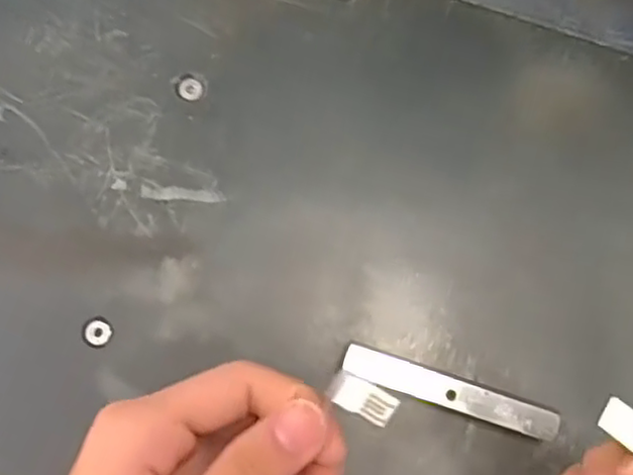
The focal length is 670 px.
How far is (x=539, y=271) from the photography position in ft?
1.071

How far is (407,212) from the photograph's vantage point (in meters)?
0.332

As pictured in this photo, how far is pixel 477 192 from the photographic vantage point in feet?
1.095

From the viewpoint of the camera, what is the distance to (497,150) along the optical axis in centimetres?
33.8

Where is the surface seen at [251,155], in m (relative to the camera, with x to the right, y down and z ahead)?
(-0.032, -0.041, 0.333)

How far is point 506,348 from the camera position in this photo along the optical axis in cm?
32.0

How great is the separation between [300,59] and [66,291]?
6.53 inches

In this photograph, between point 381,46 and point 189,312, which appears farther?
point 381,46

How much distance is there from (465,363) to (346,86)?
0.150m

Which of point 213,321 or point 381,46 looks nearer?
point 213,321

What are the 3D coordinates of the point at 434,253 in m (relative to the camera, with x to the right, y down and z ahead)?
(0.057, 0.008, 0.328)

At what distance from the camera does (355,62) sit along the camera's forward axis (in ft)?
1.138

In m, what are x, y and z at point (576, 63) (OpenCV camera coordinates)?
(0.135, -0.090, 0.352)

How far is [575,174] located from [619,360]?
0.092 m

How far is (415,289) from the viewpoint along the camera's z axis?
1.062ft

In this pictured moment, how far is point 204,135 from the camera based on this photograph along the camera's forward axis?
334mm

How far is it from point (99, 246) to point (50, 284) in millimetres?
29

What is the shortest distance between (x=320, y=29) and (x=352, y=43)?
19 mm

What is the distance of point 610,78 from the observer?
351mm

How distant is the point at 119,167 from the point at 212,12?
9.7 centimetres
